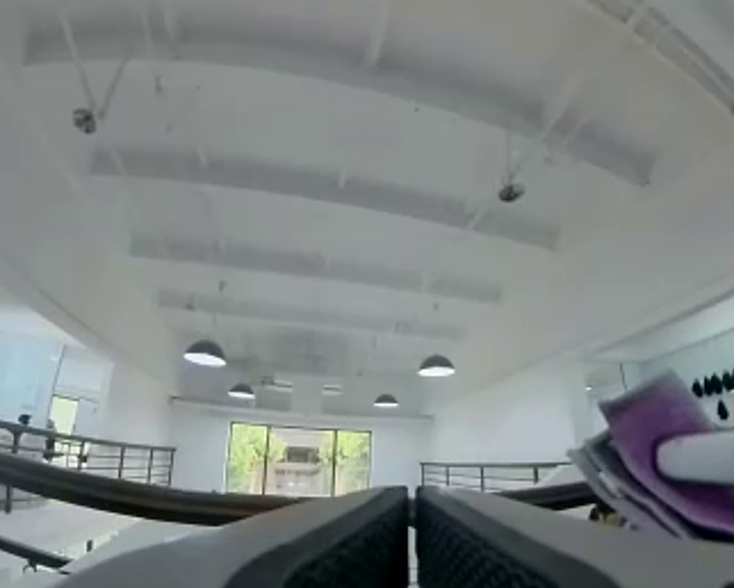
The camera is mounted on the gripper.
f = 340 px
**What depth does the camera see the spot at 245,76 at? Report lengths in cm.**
247.8 centimeters

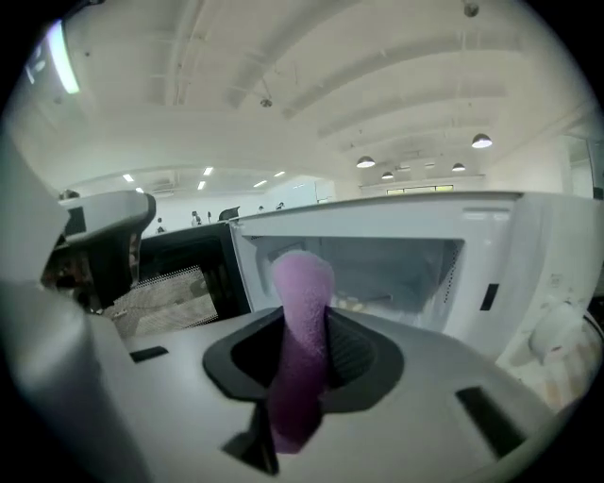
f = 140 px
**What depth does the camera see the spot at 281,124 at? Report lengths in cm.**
338.1 centimeters

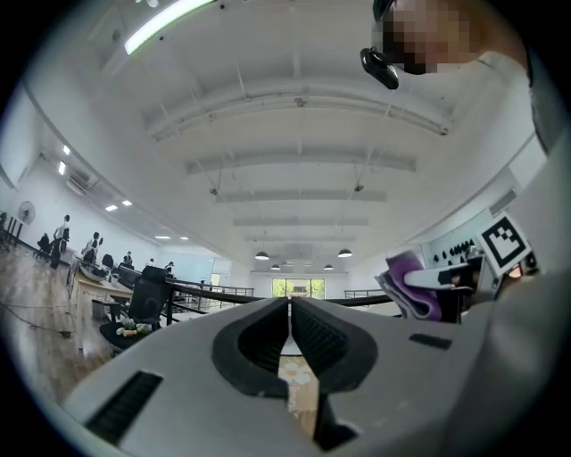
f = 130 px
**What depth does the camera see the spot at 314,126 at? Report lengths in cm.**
211.6 centimeters

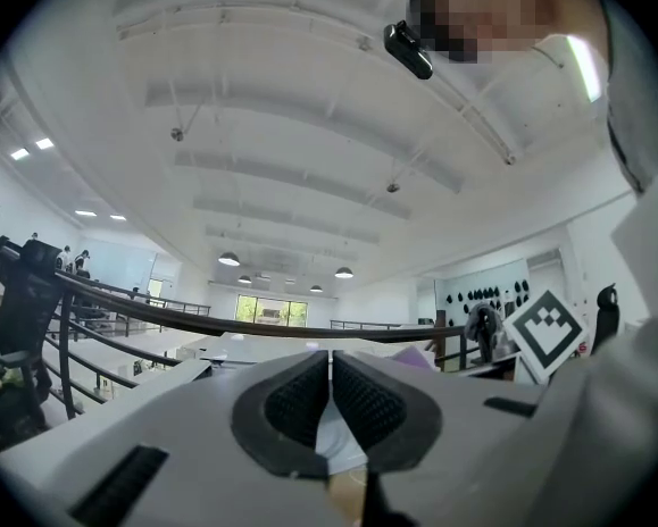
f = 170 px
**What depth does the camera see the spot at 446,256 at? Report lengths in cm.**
358.7 centimeters

